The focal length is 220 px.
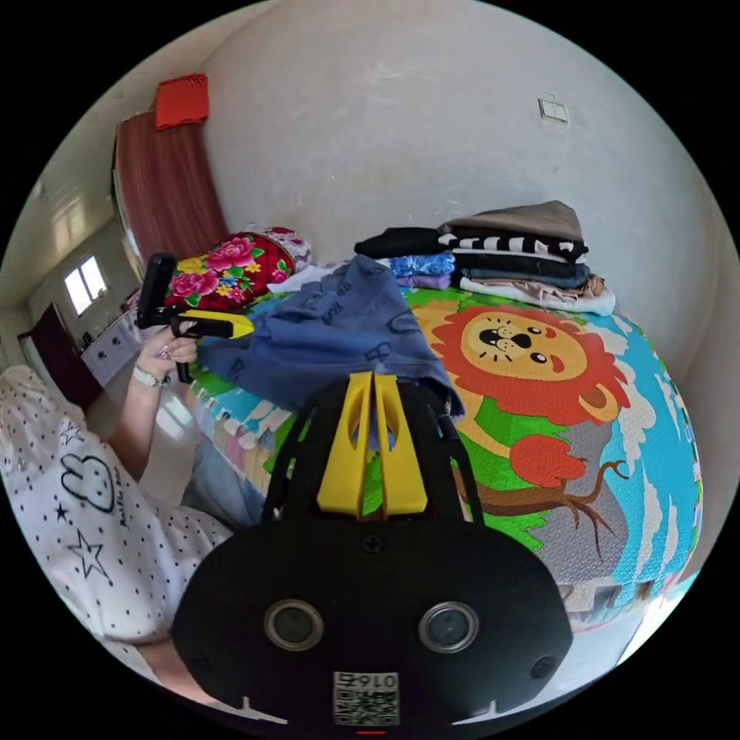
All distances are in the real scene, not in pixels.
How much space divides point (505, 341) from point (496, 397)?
0.149 m

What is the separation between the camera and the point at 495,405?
0.850ft

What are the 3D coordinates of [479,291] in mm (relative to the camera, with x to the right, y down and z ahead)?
(299, -238, 544)

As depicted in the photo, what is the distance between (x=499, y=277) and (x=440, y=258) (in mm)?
171

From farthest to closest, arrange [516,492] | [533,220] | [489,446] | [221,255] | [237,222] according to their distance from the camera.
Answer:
1. [237,222]
2. [221,255]
3. [533,220]
4. [489,446]
5. [516,492]

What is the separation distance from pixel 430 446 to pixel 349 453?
0.030m

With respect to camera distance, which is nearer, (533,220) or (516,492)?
(516,492)

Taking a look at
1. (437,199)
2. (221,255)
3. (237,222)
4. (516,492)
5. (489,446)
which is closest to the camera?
(516,492)

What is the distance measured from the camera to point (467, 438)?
0.234m

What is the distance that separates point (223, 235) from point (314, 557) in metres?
1.863

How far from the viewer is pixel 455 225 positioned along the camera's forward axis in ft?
1.642

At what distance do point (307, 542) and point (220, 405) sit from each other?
0.450 meters

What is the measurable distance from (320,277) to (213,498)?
915mm

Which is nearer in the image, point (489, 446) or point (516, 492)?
point (516, 492)

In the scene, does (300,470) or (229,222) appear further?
(229,222)

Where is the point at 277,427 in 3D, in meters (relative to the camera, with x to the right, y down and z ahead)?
(-0.145, 0.077, 0.306)

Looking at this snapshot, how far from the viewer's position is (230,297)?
73.9 centimetres

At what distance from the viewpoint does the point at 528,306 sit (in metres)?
0.459

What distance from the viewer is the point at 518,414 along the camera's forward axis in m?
0.240

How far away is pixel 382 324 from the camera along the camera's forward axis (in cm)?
43.2

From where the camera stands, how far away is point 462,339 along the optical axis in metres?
0.386

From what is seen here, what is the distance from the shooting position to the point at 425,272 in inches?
22.27

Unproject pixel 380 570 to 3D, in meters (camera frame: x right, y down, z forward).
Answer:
(0.002, 0.045, 0.038)
